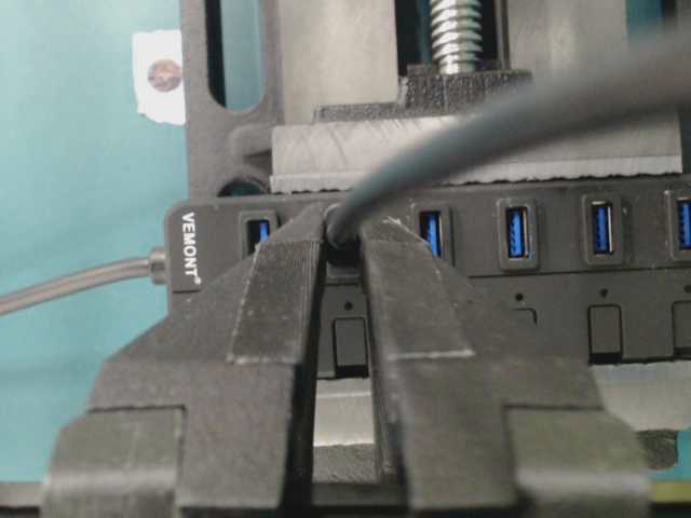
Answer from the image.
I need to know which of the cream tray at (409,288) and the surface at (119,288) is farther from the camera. I can't see the cream tray here.
Find the fixed hub. Give the pixel, then the depth in millimetres. (561,271), 170 mm
